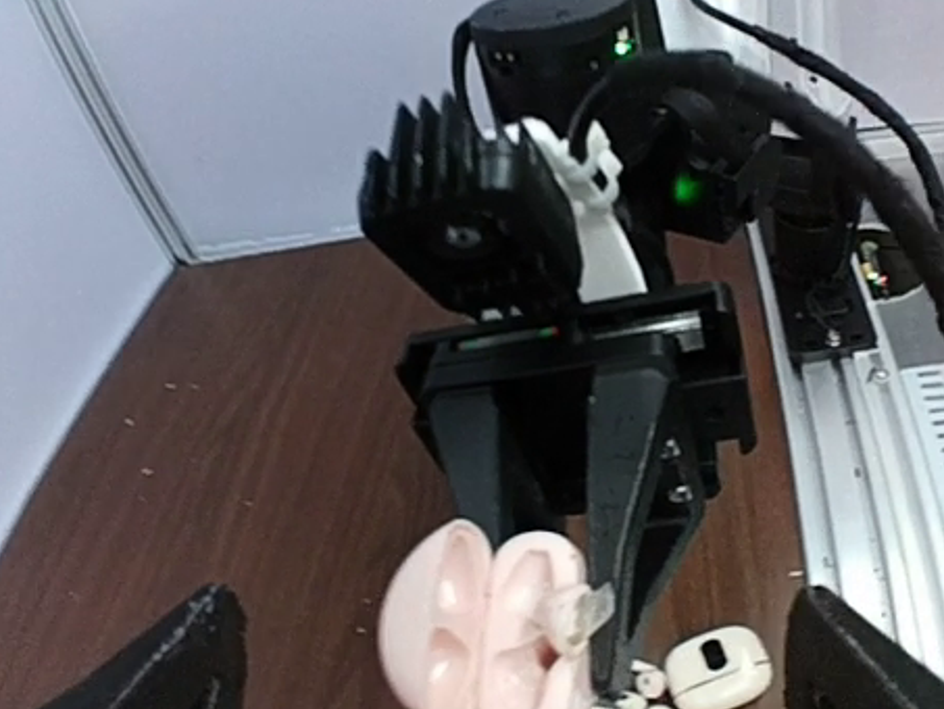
- What is the current distance between the fingertips and the pale pink charging case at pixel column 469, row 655 (cm)? Round it. Just the number.
= 5
